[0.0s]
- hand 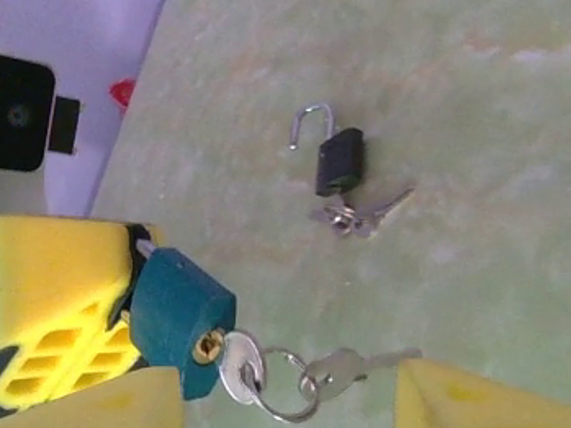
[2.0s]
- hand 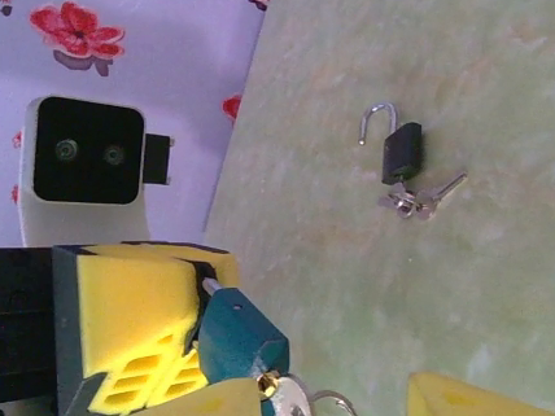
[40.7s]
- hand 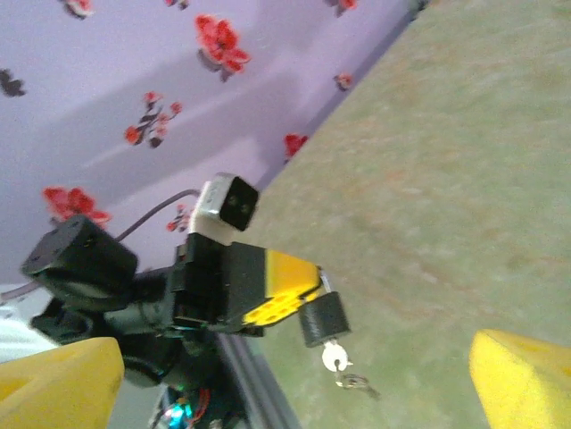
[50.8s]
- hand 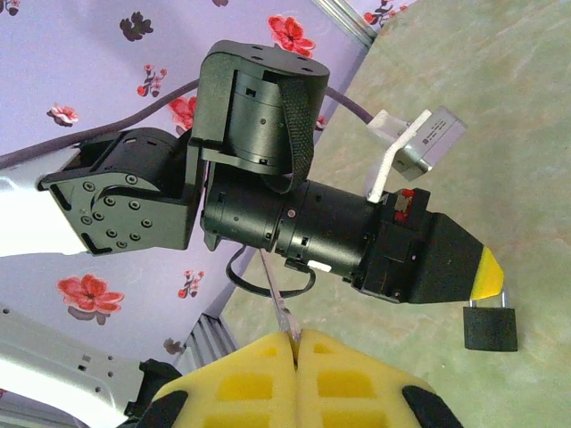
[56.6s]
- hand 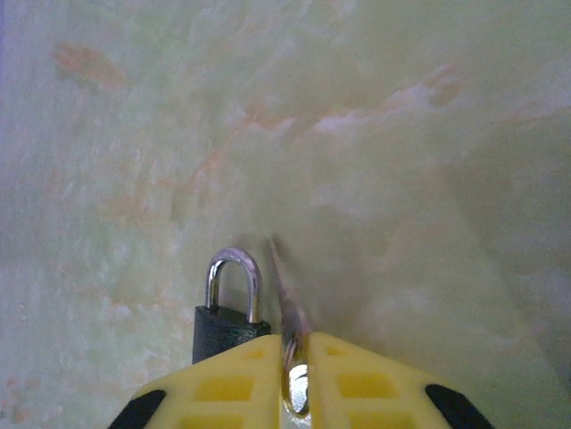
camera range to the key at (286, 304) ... 4.3 in.
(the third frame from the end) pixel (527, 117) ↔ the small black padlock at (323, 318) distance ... 12.9 in.
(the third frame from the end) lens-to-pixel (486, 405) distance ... 3.4 in.
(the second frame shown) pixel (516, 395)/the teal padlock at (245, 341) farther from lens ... Pixel (516, 395).
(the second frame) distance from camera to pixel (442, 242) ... 9.9 in.
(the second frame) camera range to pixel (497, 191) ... 8.9 in.
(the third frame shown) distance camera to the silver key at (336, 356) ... 8.7 in.
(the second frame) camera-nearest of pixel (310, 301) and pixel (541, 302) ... Pixel (541, 302).
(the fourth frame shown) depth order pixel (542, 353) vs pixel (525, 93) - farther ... Pixel (525, 93).
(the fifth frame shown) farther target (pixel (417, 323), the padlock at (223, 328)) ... The padlock at (223, 328).
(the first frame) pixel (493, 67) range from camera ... 10.7 in.
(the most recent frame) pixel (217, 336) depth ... 4.4 in.
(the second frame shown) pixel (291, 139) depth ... 19.2 in.
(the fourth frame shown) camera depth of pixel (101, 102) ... 25.0 in.
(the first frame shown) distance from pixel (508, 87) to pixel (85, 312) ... 7.6 in.
